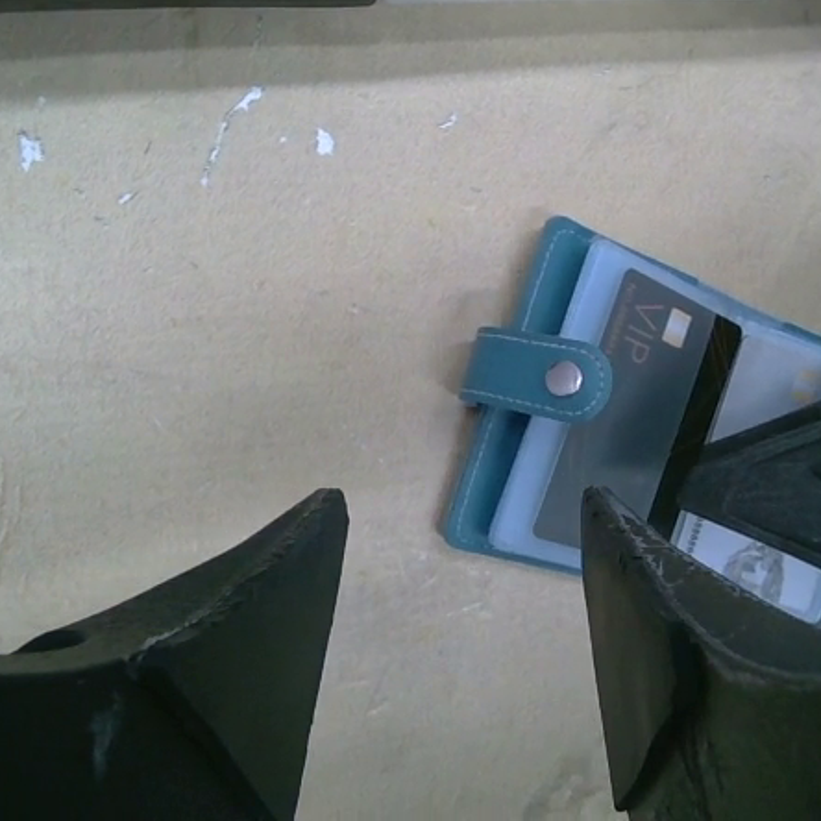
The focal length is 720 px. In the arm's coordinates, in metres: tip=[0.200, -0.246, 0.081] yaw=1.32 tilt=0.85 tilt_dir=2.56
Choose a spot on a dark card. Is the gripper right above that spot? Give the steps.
Dark card: at (640, 418)
Going straight down, the gripper lands at: (388, 459)
Gap right in the picture ≈ 0.078 m
Gap up in the picture ≈ 0.011 m
Picture right, in the arm's axes = (cos(yaw), sin(yaw)) = (cos(1.32), sin(1.32)) = (0.248, 0.969)
Picture up, in the arm's axes = (-sin(yaw), cos(yaw)) = (-0.969, 0.248)
Move = gap right · picture right + gap up · picture up = 0.078 · (0.248, 0.969) + 0.011 · (-0.969, 0.248) = (0.009, 0.078) m
Goal = tip + move = (0.200, -0.246) + (0.009, 0.078) = (0.209, -0.168) m
Length of the move = √(0.009² + 0.078²) = 0.079 m
Lined up (within 0.02 m)? 0.079 ≥ 0.02, so no
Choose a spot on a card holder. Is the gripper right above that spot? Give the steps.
Card holder: at (514, 479)
Going straight down, the gripper lands at: (388, 459)
Gap right in the picture ≈ 0.036 m
Gap up in the picture ≈ -0.006 m
Picture right, in the arm's axes = (cos(yaw), sin(yaw)) = (cos(1.32), sin(1.32)) = (0.248, 0.969)
Picture up, in the arm's axes = (-sin(yaw), cos(yaw)) = (-0.969, 0.248)
Move = gap right · picture right + gap up · picture up = 0.036 · (0.248, 0.969) + (-0.006) · (-0.969, 0.248) = (0.015, 0.033) m
Goal = tip + move = (0.200, -0.246) + (0.015, 0.033) = (0.215, -0.213) m
Length of the move = √(0.015² + 0.033²) = 0.036 m
Lined up (within 0.02 m)? 0.036 ≥ 0.02, so no
